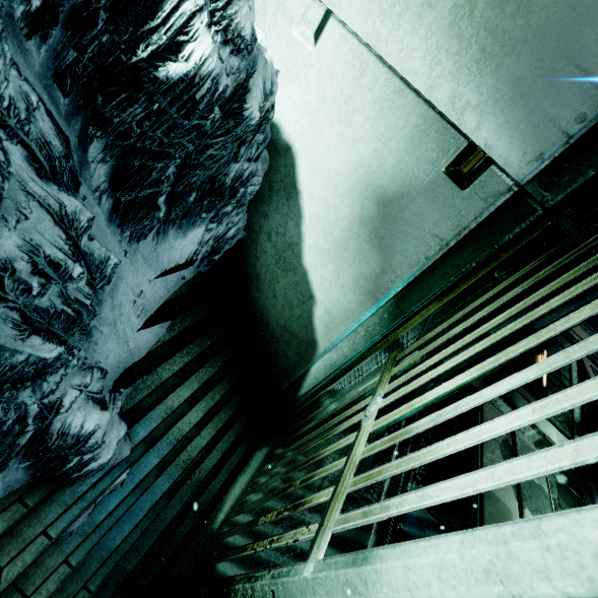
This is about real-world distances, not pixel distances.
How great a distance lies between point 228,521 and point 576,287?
2.54 metres

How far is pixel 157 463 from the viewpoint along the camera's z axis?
1910mm

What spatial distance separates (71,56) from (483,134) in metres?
1.52

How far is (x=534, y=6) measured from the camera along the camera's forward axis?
1.19 m

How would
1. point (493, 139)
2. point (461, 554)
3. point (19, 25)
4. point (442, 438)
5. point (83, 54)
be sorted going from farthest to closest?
point (442, 438)
point (493, 139)
point (83, 54)
point (19, 25)
point (461, 554)

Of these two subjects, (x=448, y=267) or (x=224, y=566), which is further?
(x=224, y=566)

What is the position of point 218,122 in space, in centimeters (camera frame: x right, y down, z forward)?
(-29, -64, 119)

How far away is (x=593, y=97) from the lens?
1.22 m

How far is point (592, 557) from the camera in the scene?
0.51m

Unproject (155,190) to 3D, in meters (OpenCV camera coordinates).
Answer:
(-0.57, -0.43, 1.31)

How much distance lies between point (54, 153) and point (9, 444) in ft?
3.27

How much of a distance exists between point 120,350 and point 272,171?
1.30 meters

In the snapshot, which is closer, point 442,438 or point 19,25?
point 19,25

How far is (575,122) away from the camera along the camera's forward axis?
1.27m

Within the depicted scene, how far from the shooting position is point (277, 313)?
2427 millimetres

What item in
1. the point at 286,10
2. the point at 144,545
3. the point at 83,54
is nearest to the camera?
the point at 83,54

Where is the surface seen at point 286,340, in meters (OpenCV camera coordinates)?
(-0.09, 0.32, 2.51)

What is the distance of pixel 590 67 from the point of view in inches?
46.8

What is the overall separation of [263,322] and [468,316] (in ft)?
4.71

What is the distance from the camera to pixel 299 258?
7.01ft

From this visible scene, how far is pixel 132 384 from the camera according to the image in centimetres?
176

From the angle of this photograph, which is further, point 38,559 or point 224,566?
point 224,566

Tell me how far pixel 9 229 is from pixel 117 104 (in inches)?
19.4
